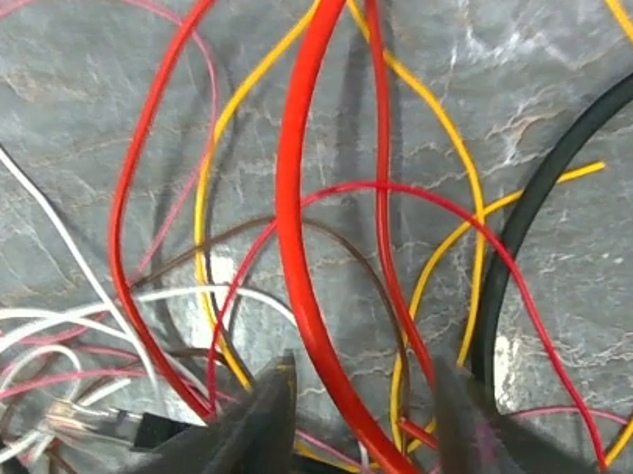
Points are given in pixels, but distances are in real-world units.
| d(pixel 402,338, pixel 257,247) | 0.05 m |
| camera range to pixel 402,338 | 0.17 m |
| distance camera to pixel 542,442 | 0.09 m |
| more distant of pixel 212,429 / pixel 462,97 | pixel 462,97 |
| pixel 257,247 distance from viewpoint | 0.18 m |
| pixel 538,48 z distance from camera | 0.17 m |
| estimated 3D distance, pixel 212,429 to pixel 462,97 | 0.12 m |
